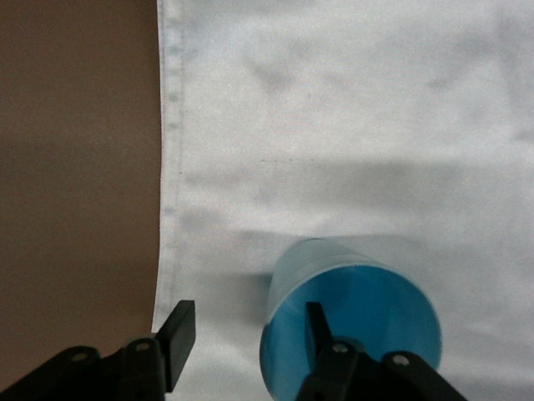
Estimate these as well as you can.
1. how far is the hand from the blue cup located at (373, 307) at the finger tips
0.075 meters
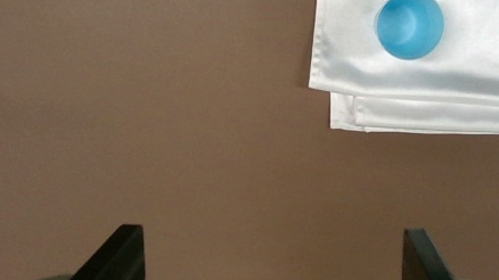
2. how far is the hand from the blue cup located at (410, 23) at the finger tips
0.378 meters
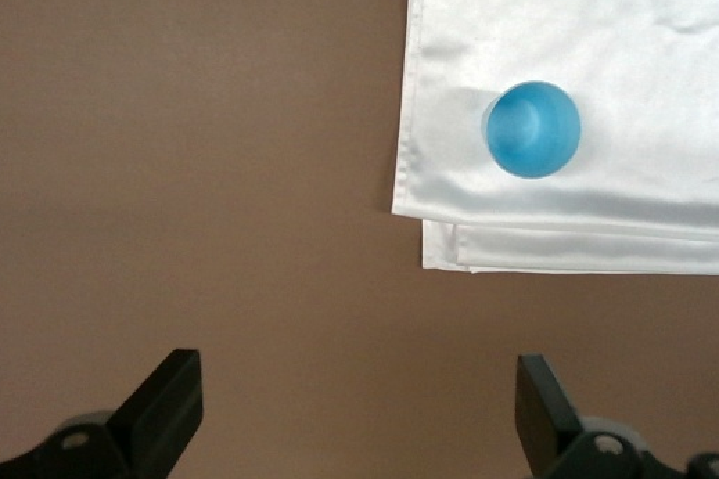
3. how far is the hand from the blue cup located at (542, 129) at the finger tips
0.316 meters
